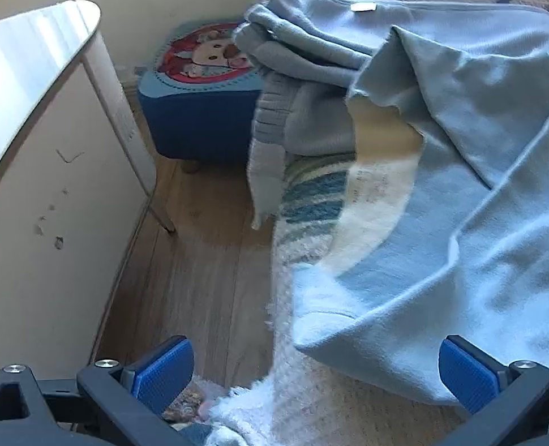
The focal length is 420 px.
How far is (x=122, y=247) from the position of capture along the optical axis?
499 mm

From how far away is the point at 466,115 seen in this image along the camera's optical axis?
269mm

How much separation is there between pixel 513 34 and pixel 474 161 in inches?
6.58

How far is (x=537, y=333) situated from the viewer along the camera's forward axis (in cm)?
18.6

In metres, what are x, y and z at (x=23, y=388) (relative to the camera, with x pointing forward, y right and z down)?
(0.079, -0.059, 0.037)

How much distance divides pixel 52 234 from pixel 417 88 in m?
0.340

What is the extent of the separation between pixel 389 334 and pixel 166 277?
0.591m

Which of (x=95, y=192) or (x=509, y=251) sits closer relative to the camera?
(x=509, y=251)

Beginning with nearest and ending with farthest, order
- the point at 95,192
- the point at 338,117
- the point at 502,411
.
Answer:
the point at 502,411
the point at 338,117
the point at 95,192

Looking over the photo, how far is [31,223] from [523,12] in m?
0.507

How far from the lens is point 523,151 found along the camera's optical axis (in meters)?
0.254

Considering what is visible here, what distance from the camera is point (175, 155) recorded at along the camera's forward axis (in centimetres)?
75.3

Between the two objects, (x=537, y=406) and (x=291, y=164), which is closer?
(x=537, y=406)

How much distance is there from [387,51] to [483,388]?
0.794ft

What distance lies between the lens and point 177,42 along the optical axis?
73.7 centimetres

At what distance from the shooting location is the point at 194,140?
71.3cm

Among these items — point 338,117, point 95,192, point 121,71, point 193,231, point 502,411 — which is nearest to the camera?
point 502,411

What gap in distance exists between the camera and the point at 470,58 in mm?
276

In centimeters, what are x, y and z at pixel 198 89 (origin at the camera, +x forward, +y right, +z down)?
(63.6, -12.2, -20.9)

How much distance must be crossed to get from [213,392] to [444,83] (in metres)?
0.462

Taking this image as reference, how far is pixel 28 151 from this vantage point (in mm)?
316

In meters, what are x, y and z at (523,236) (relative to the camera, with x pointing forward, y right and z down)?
(0.219, 0.146, 0.007)

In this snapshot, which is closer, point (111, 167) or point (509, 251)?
point (509, 251)
